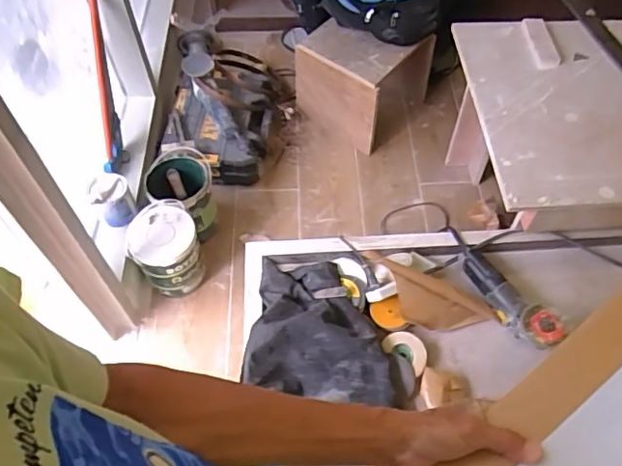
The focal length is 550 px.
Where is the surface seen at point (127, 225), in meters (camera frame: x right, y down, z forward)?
(-0.487, -0.024, 1.519)

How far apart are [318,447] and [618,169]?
1024 mm

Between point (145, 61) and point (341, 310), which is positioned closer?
point (341, 310)

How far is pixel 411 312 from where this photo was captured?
3.709ft

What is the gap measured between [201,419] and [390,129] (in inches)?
65.32

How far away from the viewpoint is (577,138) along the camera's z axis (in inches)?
48.63

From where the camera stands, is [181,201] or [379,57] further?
[379,57]

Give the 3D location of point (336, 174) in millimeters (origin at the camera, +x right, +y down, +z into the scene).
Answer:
(92, -206, 1880)

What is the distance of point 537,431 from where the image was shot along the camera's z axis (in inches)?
18.67

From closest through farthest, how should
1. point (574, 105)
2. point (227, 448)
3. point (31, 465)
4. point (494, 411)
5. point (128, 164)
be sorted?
point (31, 465) < point (227, 448) < point (494, 411) < point (574, 105) < point (128, 164)

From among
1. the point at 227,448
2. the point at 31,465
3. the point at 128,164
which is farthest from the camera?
the point at 128,164

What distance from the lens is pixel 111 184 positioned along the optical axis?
4.863 ft

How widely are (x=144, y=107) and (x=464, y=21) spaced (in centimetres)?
107.8

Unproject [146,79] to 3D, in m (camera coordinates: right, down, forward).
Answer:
(-0.537, -0.509, 1.832)

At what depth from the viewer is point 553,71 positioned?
1365mm

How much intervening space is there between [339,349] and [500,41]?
93.7cm

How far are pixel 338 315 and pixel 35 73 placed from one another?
86.4 centimetres

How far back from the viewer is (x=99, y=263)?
53.38 inches

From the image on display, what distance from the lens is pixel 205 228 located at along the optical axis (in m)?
1.69

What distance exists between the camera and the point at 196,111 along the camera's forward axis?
1832mm

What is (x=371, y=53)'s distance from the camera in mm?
1747

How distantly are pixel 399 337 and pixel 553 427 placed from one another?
2.154 feet

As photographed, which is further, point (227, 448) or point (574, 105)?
point (574, 105)
